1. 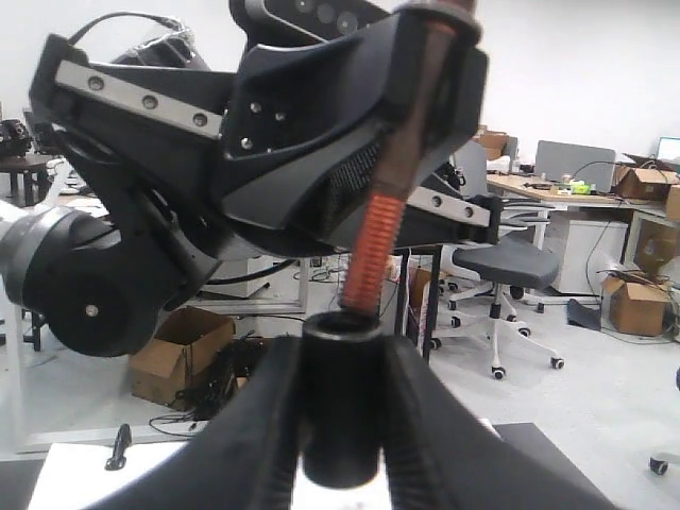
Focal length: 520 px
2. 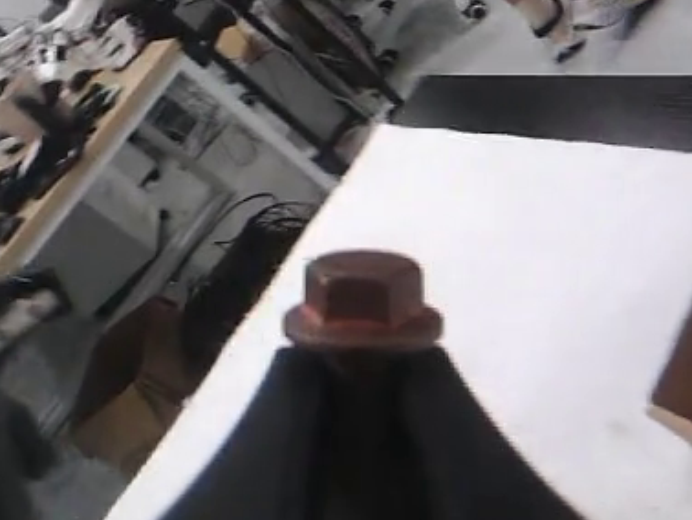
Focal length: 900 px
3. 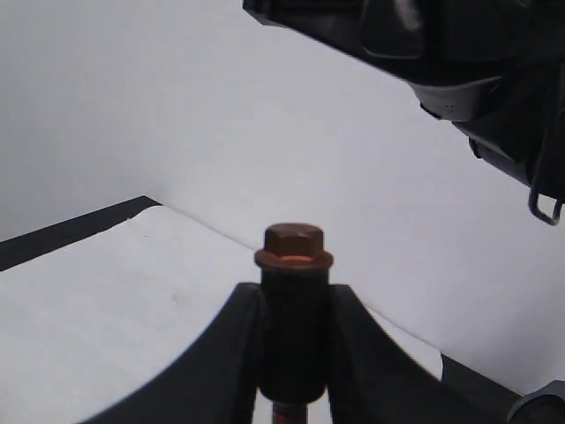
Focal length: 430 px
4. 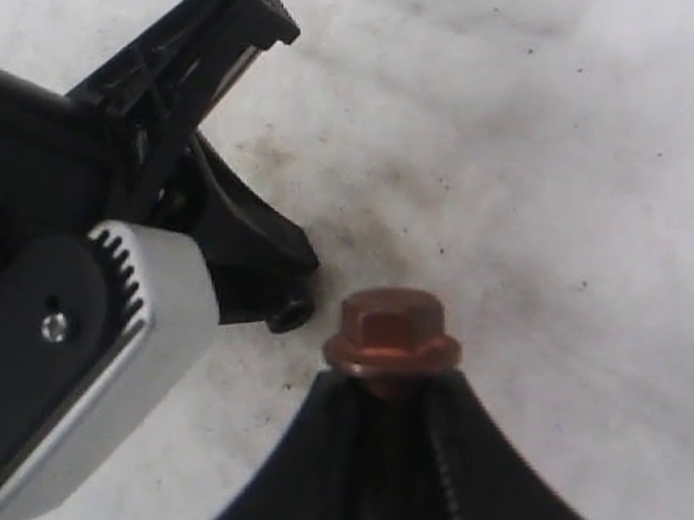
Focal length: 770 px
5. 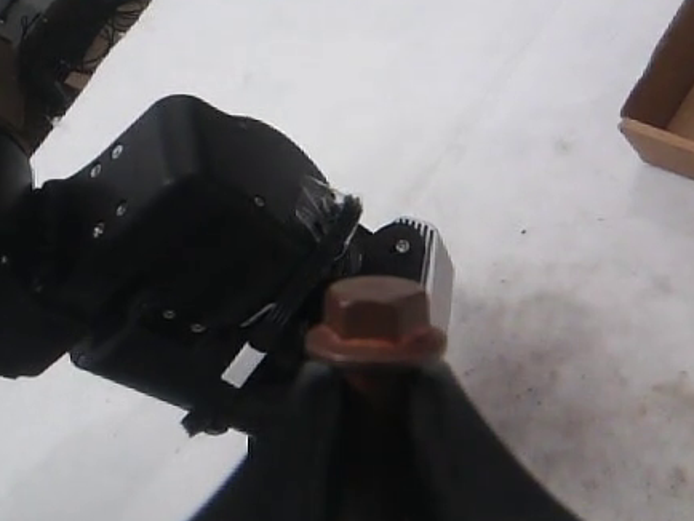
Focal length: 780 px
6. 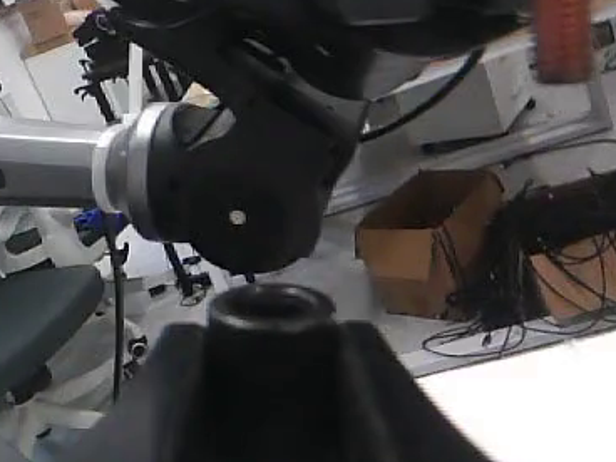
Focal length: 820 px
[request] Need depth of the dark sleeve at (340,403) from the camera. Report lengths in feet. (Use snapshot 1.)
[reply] 0.3 feet
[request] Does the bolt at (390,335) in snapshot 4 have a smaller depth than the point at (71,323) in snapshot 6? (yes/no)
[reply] yes
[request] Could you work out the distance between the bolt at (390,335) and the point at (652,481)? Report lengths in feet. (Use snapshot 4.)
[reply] 0.5 feet
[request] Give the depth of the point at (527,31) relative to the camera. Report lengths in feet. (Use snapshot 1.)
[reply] 14.0 feet
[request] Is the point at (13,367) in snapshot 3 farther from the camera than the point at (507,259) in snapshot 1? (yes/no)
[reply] no
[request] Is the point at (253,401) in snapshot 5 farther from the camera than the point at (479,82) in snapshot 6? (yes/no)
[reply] no
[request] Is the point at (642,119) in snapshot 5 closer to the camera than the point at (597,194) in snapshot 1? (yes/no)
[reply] yes
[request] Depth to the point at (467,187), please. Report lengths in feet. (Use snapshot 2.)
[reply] 2.5 feet
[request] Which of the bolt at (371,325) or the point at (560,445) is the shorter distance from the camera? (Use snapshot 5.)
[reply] the bolt at (371,325)
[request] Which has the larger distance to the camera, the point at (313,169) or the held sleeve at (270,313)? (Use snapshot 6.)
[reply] the point at (313,169)
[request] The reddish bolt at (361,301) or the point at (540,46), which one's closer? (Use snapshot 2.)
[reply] the reddish bolt at (361,301)
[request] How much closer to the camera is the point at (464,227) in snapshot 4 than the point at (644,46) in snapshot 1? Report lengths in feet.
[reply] 12.7 feet
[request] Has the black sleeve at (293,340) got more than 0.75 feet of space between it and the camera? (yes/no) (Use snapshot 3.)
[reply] no
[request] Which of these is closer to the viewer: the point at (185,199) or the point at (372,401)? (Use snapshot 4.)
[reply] the point at (372,401)
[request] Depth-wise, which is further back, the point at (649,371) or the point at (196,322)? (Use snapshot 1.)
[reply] the point at (649,371)
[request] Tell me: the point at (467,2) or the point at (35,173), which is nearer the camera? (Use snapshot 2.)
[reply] the point at (35,173)
